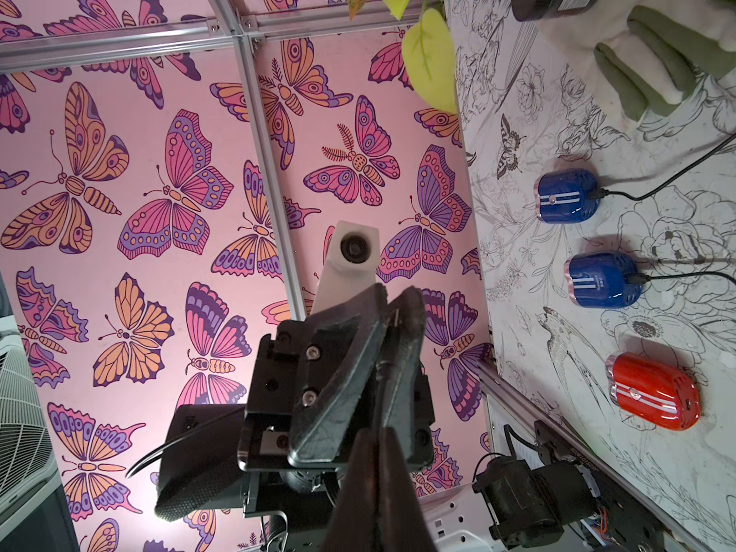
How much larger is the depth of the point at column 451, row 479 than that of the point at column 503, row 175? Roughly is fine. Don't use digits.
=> Twenty-eight centimetres
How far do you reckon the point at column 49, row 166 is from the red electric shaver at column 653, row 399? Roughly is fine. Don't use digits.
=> Ninety-eight centimetres
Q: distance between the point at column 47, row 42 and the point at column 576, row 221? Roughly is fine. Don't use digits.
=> Ninety centimetres
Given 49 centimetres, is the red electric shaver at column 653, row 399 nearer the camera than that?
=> Yes
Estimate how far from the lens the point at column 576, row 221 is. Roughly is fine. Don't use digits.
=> Thirty-four centimetres
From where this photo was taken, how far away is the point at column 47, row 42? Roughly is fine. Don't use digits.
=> Fifty-six centimetres
